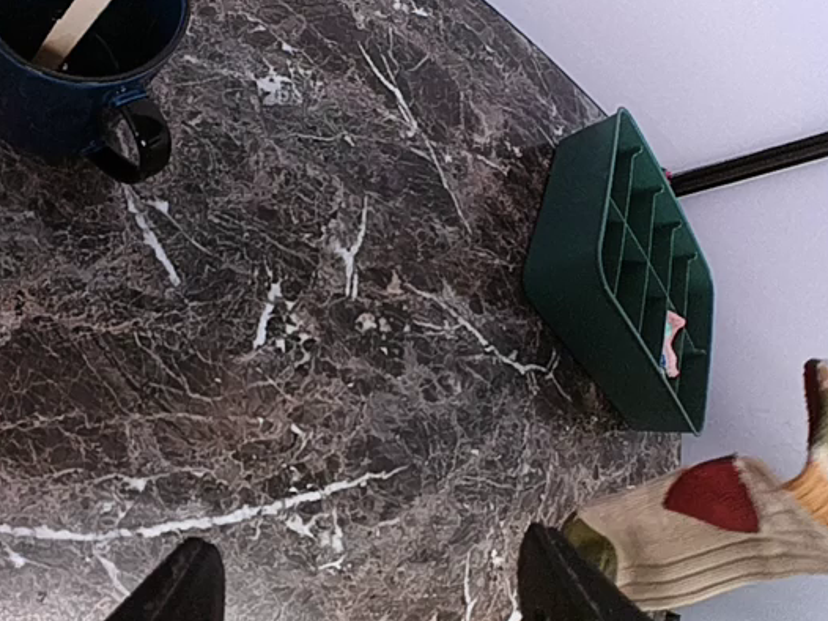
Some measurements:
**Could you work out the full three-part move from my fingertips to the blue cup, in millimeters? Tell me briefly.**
Approximately 121 mm left, 66 mm up and 134 mm forward.

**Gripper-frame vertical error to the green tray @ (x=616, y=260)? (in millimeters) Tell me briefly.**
You'd move 88 mm down.

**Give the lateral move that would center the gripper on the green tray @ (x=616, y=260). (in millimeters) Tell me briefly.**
Approximately 231 mm right.

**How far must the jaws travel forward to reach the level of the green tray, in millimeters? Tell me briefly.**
Looks like 359 mm.

